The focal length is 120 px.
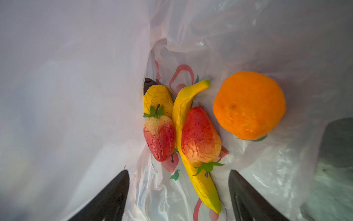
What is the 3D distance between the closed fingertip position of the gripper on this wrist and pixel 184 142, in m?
0.082

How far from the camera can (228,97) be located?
0.365 ft

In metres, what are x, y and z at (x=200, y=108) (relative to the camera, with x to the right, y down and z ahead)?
(0.033, 0.001, 0.184)

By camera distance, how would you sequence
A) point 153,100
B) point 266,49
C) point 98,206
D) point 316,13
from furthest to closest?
point 153,100, point 266,49, point 316,13, point 98,206

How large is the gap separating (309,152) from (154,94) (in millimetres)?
206

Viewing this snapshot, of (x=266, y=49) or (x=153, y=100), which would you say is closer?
(x=266, y=49)

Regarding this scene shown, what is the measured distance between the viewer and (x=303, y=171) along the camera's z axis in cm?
10.6

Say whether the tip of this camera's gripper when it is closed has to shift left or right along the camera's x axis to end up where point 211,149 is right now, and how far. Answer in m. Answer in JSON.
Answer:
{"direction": "right", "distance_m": 0.043}

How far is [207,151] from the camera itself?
155 mm

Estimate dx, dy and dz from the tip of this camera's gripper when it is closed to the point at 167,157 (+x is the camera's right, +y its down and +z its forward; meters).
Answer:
(-0.017, 0.024, 0.106)

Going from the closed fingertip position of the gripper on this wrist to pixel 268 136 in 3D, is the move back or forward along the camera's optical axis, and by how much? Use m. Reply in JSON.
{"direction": "forward", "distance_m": 0.027}

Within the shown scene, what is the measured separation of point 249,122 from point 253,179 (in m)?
0.083

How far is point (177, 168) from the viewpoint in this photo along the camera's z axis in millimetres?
254

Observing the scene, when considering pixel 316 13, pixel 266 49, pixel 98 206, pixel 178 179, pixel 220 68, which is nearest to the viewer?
pixel 98 206

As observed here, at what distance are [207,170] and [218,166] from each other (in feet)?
0.055

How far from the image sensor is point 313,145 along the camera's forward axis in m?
0.098

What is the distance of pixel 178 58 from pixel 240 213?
20.4 centimetres

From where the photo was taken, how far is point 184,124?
0.189 meters

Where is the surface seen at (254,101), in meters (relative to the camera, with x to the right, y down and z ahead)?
(0.061, -0.004, 0.097)

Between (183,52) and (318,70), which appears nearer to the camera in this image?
(318,70)

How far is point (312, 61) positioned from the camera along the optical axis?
0.090 meters

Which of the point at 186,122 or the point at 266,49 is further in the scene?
the point at 186,122

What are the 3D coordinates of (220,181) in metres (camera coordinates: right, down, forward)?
(0.065, 0.104, 0.186)

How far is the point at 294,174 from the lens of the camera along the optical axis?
11.1 cm

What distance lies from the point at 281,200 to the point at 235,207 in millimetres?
78

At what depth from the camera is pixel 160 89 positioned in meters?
0.239

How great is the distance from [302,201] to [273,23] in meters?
0.147
